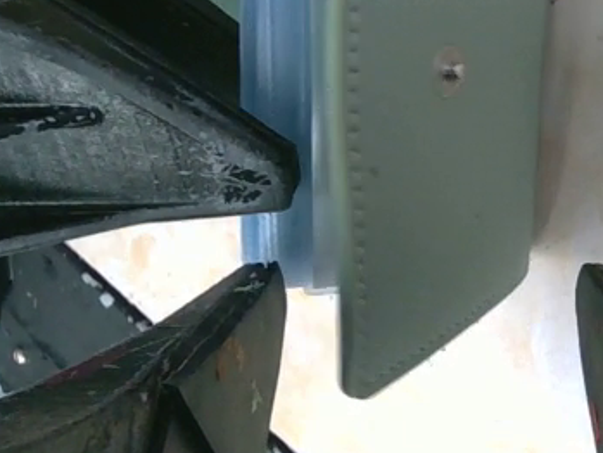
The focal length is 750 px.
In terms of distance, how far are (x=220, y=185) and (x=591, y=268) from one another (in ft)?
0.228

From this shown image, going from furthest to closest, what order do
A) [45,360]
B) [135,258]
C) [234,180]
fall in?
[45,360], [135,258], [234,180]

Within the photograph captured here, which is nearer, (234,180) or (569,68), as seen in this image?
(234,180)

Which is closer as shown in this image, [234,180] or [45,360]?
[234,180]

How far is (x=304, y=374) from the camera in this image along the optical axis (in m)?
0.267

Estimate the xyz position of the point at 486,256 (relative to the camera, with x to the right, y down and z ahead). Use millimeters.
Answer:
(39, 6, 153)

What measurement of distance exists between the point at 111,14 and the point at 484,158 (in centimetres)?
7.9

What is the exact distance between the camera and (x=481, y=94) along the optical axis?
0.140 m

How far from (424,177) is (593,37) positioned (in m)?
0.060

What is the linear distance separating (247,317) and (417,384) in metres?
0.116

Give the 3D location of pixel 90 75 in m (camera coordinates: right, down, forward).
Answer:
(-0.031, -0.023, 0.120)

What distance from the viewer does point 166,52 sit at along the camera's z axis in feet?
0.519

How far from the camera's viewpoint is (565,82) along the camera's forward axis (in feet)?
0.540

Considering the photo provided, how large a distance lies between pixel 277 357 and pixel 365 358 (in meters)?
0.024

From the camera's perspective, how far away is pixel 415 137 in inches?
5.07

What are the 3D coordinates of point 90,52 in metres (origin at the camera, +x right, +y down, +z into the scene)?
(-0.031, -0.027, 0.120)

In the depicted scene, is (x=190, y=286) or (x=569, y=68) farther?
(x=190, y=286)

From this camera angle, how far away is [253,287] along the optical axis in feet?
0.431

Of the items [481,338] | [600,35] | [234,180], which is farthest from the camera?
[481,338]

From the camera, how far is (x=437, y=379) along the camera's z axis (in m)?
0.219

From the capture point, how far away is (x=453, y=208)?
0.462ft

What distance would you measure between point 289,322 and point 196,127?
0.488ft

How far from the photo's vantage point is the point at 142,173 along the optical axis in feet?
0.442
